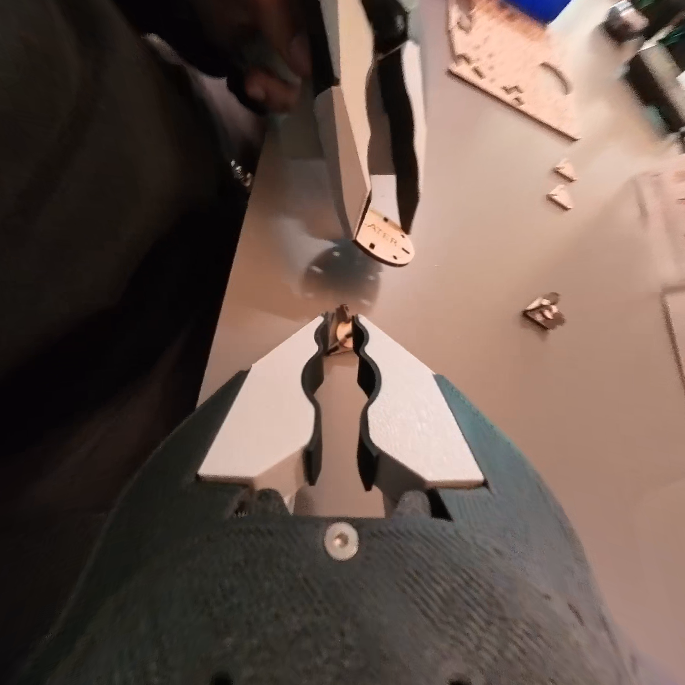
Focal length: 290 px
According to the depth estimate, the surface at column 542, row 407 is twenty-three centimetres from the camera.
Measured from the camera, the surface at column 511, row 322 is twenty-four centimetres away.
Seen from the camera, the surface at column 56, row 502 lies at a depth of eighteen centimetres.
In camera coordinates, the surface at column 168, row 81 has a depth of seventeen centimetres.
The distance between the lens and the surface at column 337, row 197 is fifteen centimetres.
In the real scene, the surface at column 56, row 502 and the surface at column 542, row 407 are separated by thirty-five centimetres, point to point.
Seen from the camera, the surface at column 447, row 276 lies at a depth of twenty-three centimetres.
